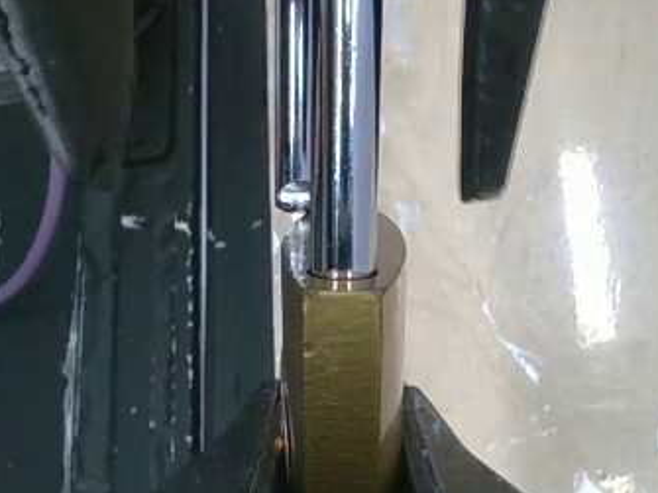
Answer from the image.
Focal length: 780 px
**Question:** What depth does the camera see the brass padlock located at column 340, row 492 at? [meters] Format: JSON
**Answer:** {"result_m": 0.09}

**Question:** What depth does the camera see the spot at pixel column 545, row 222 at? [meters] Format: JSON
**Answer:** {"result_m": 0.37}

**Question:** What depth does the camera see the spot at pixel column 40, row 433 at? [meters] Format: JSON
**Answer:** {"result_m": 0.38}

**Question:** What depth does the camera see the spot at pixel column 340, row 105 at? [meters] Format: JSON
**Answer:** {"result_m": 0.09}

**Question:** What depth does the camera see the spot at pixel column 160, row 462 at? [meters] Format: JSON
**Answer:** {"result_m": 0.36}

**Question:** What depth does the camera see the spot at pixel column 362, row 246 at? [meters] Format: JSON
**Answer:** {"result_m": 0.09}

